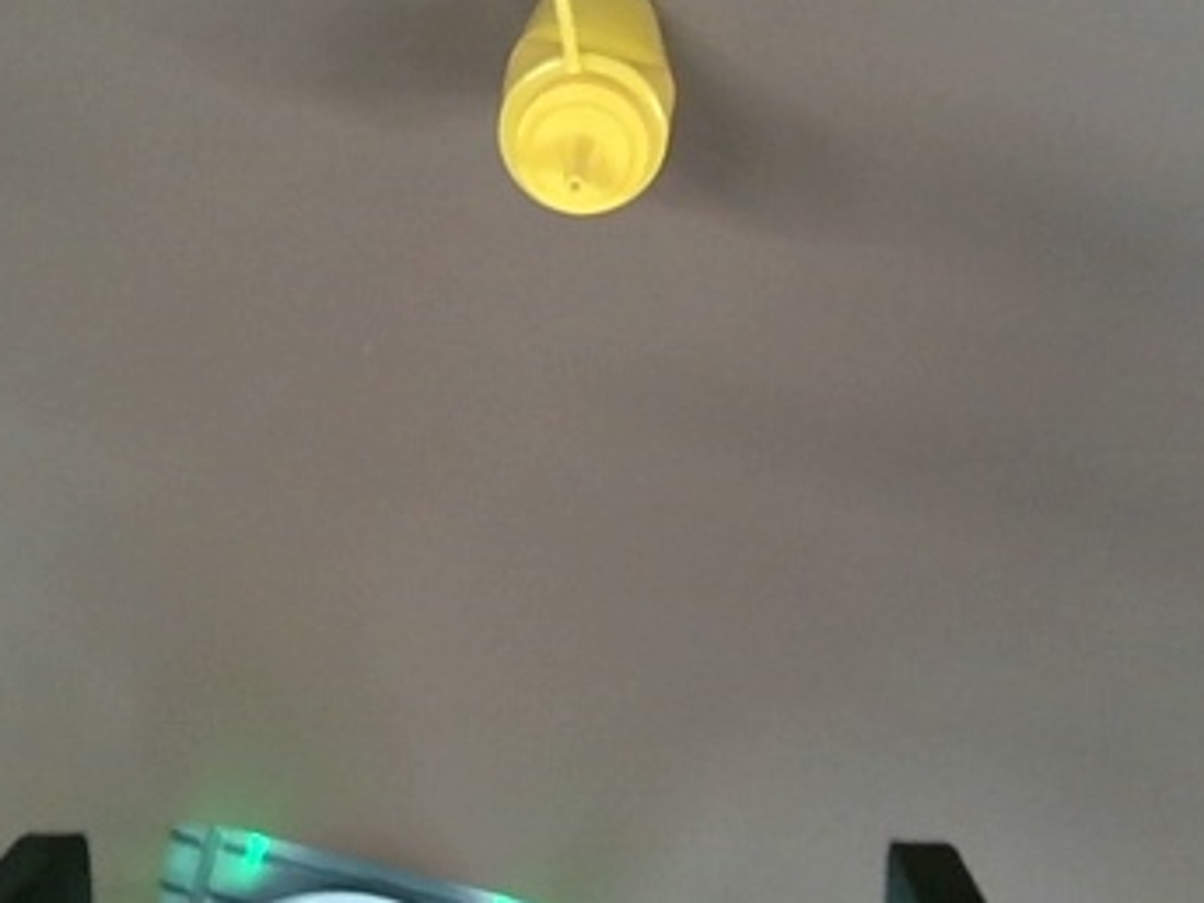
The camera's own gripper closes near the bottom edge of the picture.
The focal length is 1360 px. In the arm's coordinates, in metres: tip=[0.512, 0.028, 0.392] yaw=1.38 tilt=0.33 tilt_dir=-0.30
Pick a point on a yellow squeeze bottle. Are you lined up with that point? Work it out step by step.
Yellow squeeze bottle: pixel (586, 127)
Where the gripper would land: (585, 97)
Error right in the image ≈ 0.004 m
Error up in the image ≈ 0.028 m, after correcting for the viewing angle (in raw pixels, the point is below the landing spot)
Image right, in the arm's axes = (cos(yaw), sin(yaw)) = (cos(1.38), sin(1.38)) = (0.190, 0.982)
Image up, in the arm's axes = (-sin(yaw), cos(yaw)) = (-0.982, 0.190)
Move = error right * image right + error up * image up = 0.004 * (0.190, 0.982) + 0.028 * (-0.982, 0.190) = (-0.027, 0.009) m
Goal = tip + move = (0.512, 0.028) + (-0.027, 0.009) = (0.485, 0.037) m
Length of the move = sqrt((-0.027)^2 + 0.009^2) = 0.028 m
Lined up (within 0.02 m)? 0.028 >= 0.02, so no
